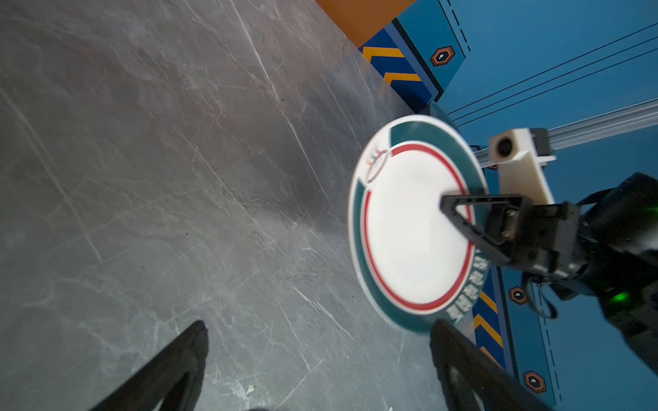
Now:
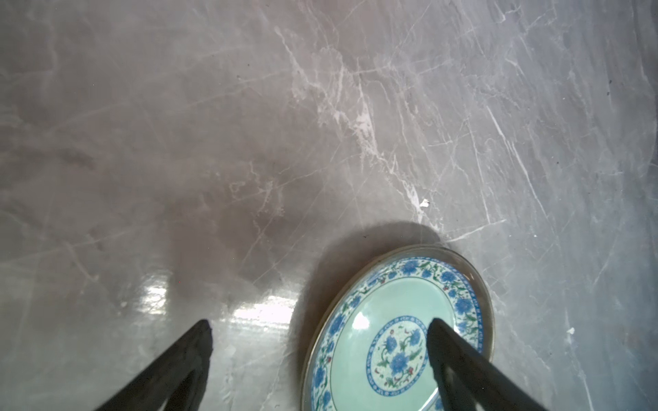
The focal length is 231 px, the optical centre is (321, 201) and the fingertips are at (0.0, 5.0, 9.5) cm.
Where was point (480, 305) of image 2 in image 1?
out of view
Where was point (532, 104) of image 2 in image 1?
[327, 268]
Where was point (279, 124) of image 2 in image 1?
out of view
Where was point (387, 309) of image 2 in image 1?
out of view
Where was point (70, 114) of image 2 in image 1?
out of view
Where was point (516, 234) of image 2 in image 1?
[333, 365]
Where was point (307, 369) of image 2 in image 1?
out of view
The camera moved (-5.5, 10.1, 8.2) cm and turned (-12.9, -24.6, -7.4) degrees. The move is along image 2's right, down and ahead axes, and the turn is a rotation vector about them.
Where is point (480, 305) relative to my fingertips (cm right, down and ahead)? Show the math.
Match in image 1: out of view, so can't triangulate
Depth by eye ≈ 17.0 cm
Right of the camera ≈ 11.7 cm
Down from the camera ≈ 7.2 cm
From the fingertips = (right, down, depth) - fingertips = (11.7, 7.2, 17.0) - (0.0, 5.0, 9.5) = (11.7, 2.2, 7.5) cm
If I closed now, would that point be between the fingertips? no
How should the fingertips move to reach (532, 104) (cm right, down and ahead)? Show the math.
Match in image 1: (327, 268)
Lens distortion: small, but non-square pixels can throw off triangulation
Depth by eye ≈ 19.9 cm
Right of the camera ≈ 18.3 cm
Down from the camera ≈ -7.9 cm
From the fingertips = (right, down, depth) - fingertips = (18.3, -7.9, 19.9) - (0.0, 5.0, 9.5) = (18.3, -12.9, 10.4) cm
If I closed now, would that point be between the fingertips? no
